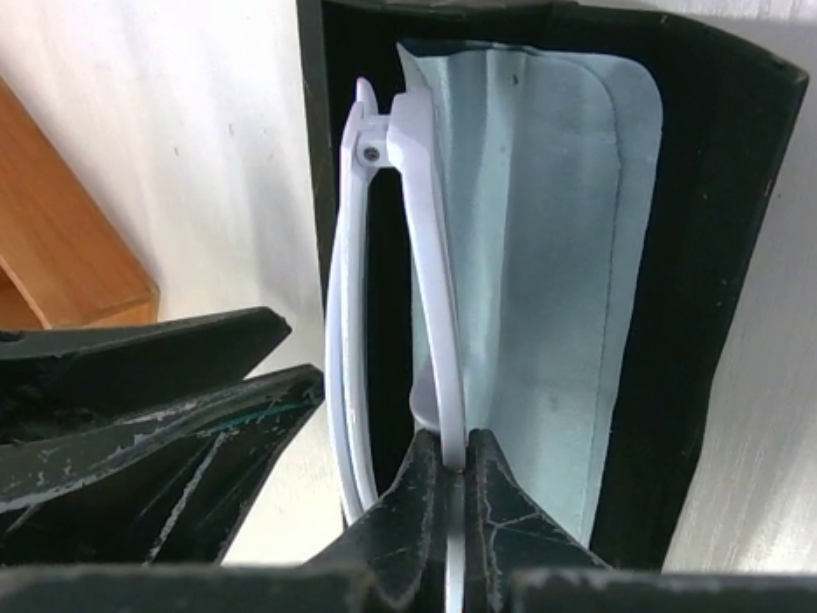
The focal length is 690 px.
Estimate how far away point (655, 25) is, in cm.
11.5
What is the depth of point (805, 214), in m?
0.11
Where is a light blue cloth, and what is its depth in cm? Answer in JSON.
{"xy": [548, 135], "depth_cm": 13.5}
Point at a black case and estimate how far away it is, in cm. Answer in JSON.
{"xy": [732, 95], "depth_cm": 11.1}
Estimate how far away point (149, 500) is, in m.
0.18
